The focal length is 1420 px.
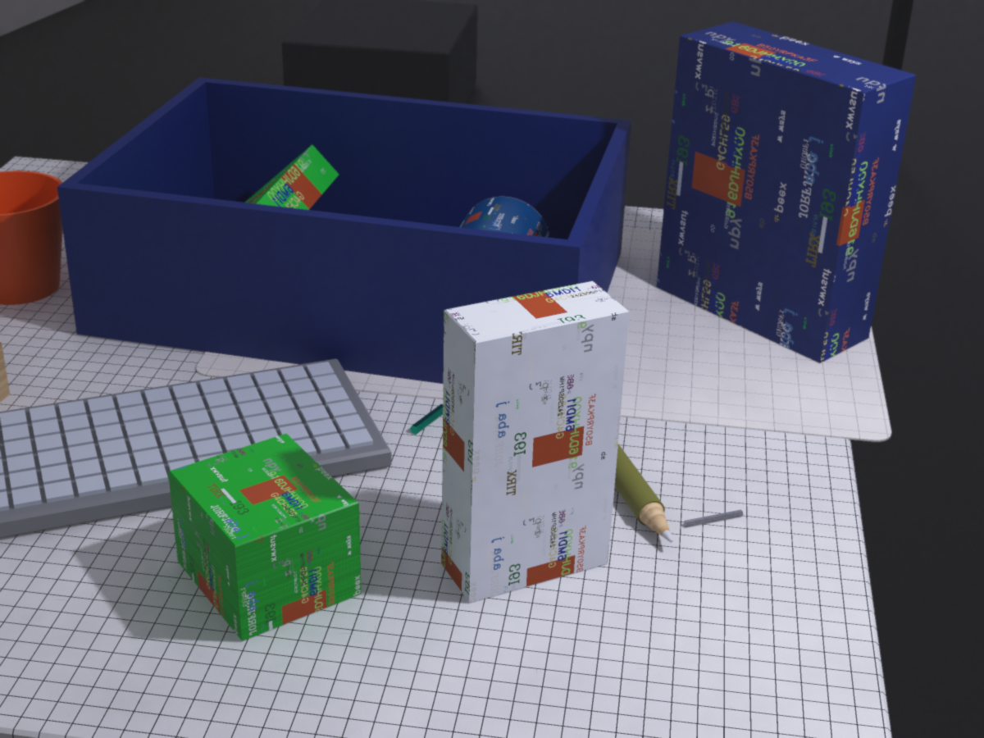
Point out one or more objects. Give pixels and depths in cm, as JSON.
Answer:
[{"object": "box", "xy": [266, 535], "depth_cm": 75.6}]

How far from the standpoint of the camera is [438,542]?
0.863 m

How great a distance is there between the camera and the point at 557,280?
38.05 inches

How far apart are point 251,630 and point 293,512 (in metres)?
0.070

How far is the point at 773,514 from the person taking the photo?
2.945 feet

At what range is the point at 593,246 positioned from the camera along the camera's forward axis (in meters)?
1.024

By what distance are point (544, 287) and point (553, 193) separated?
0.255m

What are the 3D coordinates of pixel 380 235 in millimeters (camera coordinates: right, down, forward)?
(-77, -92, 979)

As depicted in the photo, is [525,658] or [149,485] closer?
[525,658]

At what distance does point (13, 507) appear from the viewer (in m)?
0.856

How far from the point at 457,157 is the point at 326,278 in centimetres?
25.2

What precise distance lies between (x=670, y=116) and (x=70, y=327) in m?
2.925

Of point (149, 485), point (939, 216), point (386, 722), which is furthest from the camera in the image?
point (939, 216)

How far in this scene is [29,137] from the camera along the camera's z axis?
11.694ft

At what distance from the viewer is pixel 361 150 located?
1227mm

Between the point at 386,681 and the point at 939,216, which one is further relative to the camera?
the point at 939,216

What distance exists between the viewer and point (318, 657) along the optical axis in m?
0.770

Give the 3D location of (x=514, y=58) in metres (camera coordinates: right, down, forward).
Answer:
(0.067, -0.927, 4.239)
